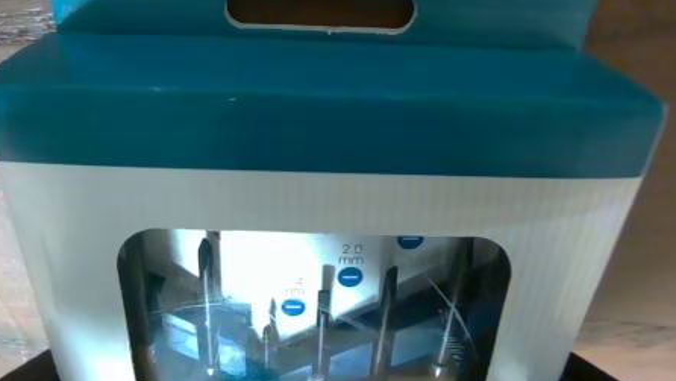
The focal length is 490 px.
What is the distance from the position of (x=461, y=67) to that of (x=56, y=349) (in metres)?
0.066

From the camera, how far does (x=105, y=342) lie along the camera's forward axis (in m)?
0.065

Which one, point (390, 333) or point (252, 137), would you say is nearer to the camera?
point (252, 137)

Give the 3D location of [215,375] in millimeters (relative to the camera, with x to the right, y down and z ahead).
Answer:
(-19, 29, 75)

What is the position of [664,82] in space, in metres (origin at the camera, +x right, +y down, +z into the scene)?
(0.049, -0.016, 0.077)

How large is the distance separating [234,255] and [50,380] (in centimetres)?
3.4

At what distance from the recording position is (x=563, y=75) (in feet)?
0.197

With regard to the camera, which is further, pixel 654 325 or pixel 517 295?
pixel 654 325

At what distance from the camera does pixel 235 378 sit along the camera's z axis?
76 millimetres

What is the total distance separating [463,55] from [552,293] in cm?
3.3

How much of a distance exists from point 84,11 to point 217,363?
5.4 centimetres

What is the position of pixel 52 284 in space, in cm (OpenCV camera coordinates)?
(-3.6, 1.2, 6.0)

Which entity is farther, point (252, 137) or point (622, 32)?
point (622, 32)

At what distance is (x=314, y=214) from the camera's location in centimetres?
5.7

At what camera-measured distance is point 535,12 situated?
67 mm

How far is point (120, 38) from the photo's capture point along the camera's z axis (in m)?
0.061

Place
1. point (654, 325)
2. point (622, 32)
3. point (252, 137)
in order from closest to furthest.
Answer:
point (252, 137) → point (622, 32) → point (654, 325)

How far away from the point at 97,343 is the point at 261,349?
24 mm

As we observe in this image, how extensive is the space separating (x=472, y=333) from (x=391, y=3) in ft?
0.153

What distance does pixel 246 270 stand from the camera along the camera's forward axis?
0.229 feet

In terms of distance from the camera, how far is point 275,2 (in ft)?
0.212

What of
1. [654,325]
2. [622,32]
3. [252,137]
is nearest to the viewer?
[252,137]

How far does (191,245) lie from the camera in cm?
6.7
